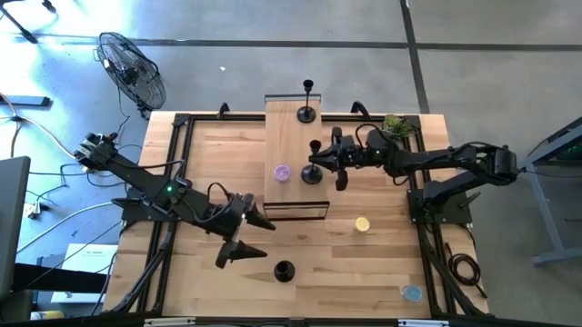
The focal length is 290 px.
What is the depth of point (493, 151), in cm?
70.6
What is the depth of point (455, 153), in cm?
70.9
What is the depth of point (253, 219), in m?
0.689
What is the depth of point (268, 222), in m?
0.683
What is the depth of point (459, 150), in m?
0.706
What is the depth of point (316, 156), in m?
0.841
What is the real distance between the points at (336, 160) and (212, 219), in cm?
38.2
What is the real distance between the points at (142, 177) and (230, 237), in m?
0.237
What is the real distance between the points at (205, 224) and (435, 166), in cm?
58.7
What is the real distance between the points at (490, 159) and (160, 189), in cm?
77.7
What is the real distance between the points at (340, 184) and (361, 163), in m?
0.094
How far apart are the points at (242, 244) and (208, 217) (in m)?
0.094
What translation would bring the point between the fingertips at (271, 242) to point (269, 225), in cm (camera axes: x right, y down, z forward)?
-0.6, -3.3, 2.1
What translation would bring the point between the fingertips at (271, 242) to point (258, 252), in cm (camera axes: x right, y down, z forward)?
-2.5, 1.2, -3.6
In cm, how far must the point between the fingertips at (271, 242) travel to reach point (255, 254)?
5.2
